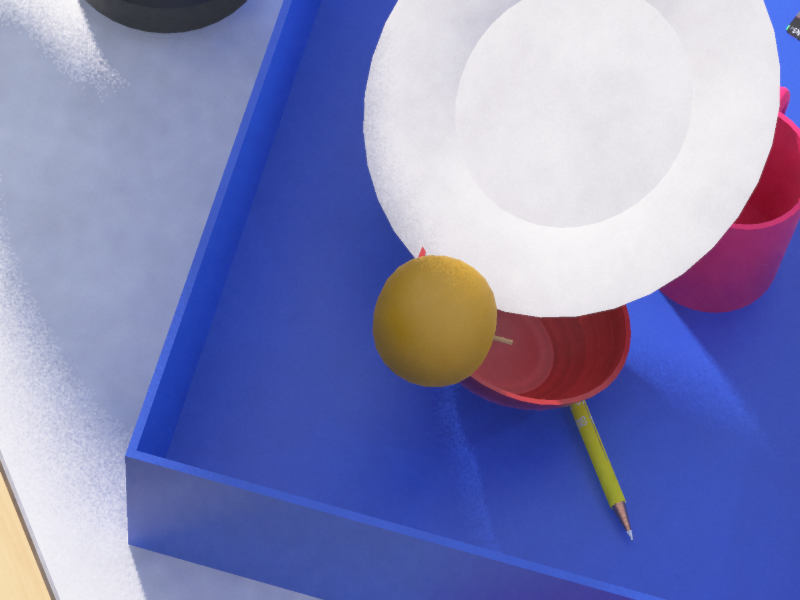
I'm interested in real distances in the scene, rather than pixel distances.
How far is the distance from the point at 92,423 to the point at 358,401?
0.15 meters

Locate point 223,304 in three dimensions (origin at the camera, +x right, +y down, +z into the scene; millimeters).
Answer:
(-99, 3, 1584)

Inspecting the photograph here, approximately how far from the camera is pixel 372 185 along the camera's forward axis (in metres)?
1.62

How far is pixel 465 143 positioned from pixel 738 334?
19.6 centimetres

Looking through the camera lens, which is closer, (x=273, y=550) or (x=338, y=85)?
(x=273, y=550)

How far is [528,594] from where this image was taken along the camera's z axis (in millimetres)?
1429

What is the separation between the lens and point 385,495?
1.54m

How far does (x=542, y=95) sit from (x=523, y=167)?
4.1 cm

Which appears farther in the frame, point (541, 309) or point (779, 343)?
point (779, 343)

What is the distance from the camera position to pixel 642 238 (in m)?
1.49

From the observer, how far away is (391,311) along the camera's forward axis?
4.724 ft

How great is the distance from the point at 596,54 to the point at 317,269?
206 mm

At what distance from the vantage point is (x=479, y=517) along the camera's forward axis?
5.045 ft

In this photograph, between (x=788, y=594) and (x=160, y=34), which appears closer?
(x=788, y=594)

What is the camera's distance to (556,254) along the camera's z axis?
4.936ft

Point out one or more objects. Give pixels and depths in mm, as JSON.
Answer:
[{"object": "plate", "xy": [570, 139], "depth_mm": 1518}]

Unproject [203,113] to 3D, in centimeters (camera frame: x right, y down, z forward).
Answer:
(-11.4, -10.8, 164.2)

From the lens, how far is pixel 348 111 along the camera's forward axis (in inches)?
64.80
